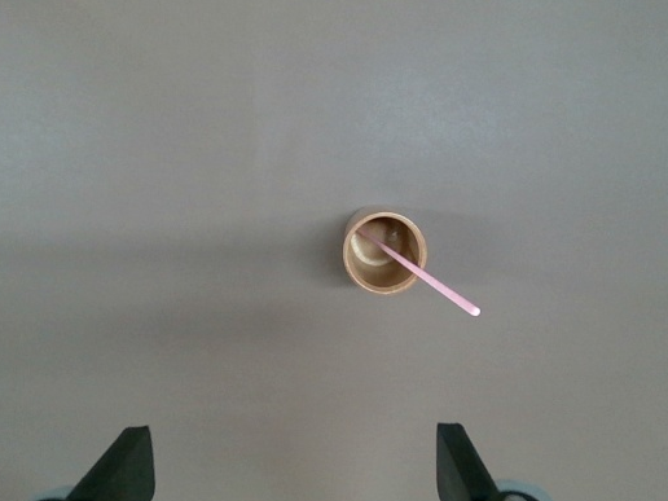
Question: For the log: distance between the spot at [413, 203] and the spot at [412, 238], in cm? No need to be exact.
Answer: Roughly 7 centimeters.

Question: For the log: distance between the spot at [222, 141] and the spot at [467, 451], in cm? No need to be exact.
Answer: Roughly 53 centimeters.

Question: For the log: distance between the spot at [29, 458] and the spot at [86, 61], in cm? No need to be exact.
Answer: Roughly 53 centimeters.

Question: How much farther than the spot at [412, 238] is the spot at [29, 458] from the camera, in cm? No need to be exact.
Answer: Roughly 12 centimeters.

Question: Can you tell if the spot at [467, 451] is closer to the camera than the spot at [222, 141]? Return a boolean.
Answer: True

Question: Need depth of the spot at [311, 40] from the camera. (Unit: cm) No need to be exact.
Answer: Roughly 58 centimeters.

Question: Camera distance of the spot at [413, 203], in cm? No need to be exact.
Answer: Roughly 61 centimeters.

Question: distance camera the spot at [86, 61]
(Unit: cm) No need to be exact.
Answer: Roughly 59 centimeters.

